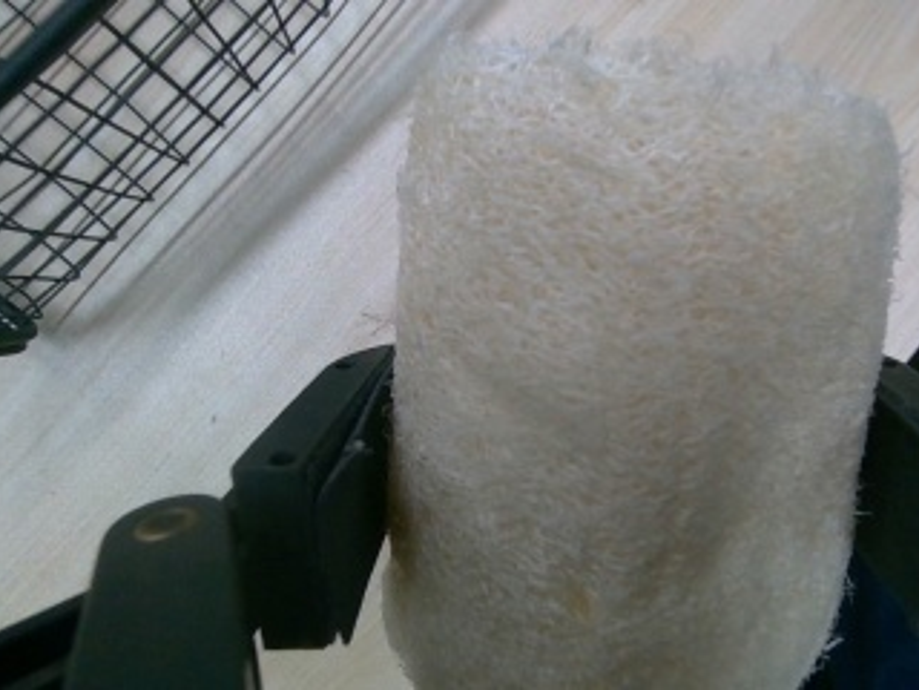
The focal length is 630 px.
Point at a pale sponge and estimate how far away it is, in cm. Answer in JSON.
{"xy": [653, 194], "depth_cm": 5.8}
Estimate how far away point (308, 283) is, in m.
0.17
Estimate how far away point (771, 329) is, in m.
0.06
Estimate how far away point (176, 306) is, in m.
0.17
